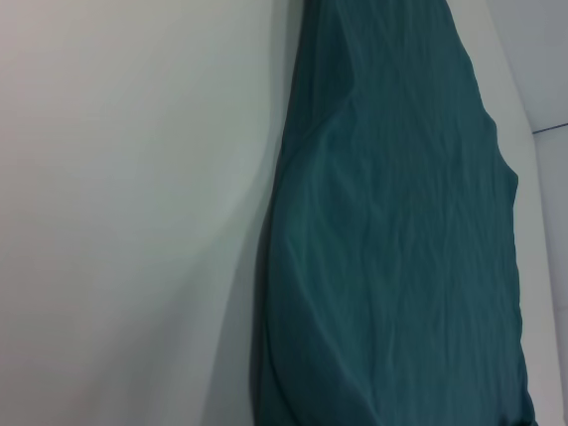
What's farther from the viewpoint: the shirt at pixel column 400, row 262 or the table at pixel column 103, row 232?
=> That's the shirt.
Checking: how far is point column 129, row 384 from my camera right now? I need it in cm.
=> 17.5 cm.
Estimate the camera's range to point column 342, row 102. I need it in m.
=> 0.301 m, roughly.
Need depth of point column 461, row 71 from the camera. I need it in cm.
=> It's about 69.5 cm away.
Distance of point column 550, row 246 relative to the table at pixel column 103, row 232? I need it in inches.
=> Looks like 41.1 in.
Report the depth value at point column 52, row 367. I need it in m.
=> Approximately 0.154 m.
